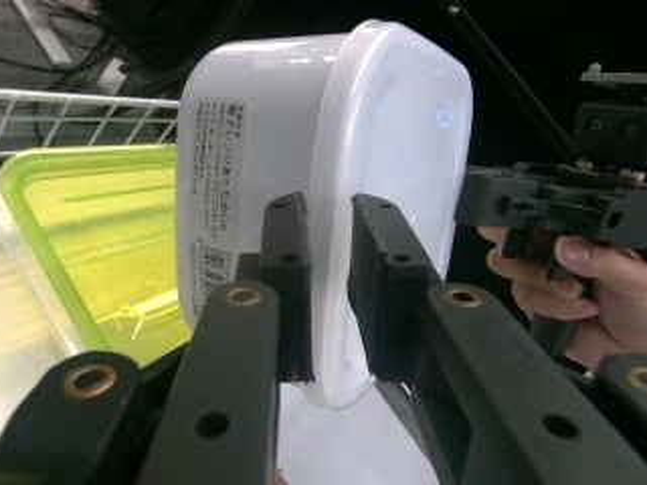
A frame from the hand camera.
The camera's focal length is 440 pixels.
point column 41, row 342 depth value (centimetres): 18
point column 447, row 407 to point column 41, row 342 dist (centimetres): 18
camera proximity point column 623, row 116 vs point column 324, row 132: point column 324, row 132
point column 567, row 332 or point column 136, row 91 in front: point column 567, row 332
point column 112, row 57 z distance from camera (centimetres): 174
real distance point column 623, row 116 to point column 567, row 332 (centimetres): 13
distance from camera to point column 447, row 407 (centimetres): 7
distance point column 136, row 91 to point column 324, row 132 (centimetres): 181
